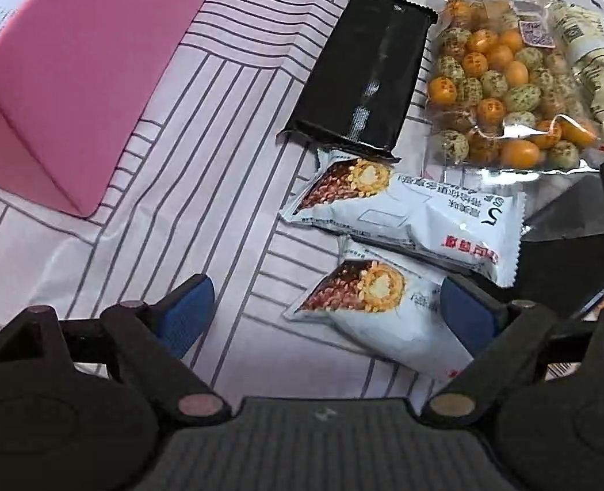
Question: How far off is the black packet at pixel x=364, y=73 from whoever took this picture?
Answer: ~208 millimetres

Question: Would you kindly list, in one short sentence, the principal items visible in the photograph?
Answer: The photograph shows a pink object, black packaging, two white-wrapped snacks, a clear bag of small round items, and a black gripper.

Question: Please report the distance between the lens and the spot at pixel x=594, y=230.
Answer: ~160 millimetres

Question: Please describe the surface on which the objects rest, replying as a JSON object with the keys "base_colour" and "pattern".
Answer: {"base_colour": "pale pinkish white", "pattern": "dark lines"}

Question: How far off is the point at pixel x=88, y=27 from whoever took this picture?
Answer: ~119 millimetres

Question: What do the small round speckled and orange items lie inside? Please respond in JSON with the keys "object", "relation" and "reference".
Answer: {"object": "small round items", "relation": "in", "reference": "clear plastic bag"}

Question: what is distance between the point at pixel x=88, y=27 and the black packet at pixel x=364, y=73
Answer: ~140 millimetres

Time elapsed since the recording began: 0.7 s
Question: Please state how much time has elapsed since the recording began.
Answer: 0.7 seconds

